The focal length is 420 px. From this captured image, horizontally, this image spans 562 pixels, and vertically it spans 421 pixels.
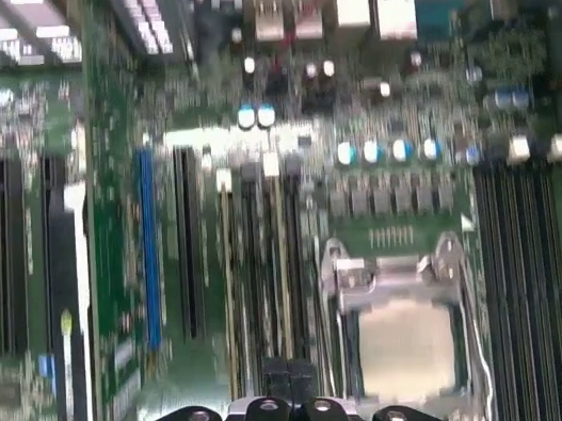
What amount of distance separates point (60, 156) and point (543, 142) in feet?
0.736

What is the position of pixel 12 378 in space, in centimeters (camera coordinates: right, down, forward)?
(-12.3, 7.7, 18.5)

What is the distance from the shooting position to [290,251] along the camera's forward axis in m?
0.200

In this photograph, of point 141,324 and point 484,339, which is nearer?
point 141,324

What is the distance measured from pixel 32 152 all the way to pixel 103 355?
0.117 m

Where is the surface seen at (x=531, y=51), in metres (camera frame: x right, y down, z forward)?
(0.128, -0.081, 0.221)

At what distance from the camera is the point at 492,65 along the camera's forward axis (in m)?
0.218

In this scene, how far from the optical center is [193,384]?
0.630 ft

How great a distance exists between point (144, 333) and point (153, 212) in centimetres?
5.5

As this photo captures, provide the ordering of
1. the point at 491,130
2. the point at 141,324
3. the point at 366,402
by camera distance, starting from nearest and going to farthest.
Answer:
the point at 141,324, the point at 366,402, the point at 491,130

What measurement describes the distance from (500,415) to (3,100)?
280 mm

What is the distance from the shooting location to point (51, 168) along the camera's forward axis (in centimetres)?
19.1

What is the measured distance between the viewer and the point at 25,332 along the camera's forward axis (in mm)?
186

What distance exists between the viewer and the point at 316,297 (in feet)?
0.652

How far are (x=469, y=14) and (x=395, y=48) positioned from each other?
0.049 m

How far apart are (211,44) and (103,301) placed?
0.440 feet

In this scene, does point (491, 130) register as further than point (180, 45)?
Yes

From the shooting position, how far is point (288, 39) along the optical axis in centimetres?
19.7

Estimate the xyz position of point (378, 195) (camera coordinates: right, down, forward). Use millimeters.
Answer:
(46, -7, 202)

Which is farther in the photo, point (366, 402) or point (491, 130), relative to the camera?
point (491, 130)

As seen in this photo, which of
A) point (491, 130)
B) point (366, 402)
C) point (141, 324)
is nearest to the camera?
point (141, 324)

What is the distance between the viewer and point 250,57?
0.671 ft

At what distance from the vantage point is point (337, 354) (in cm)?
19.6
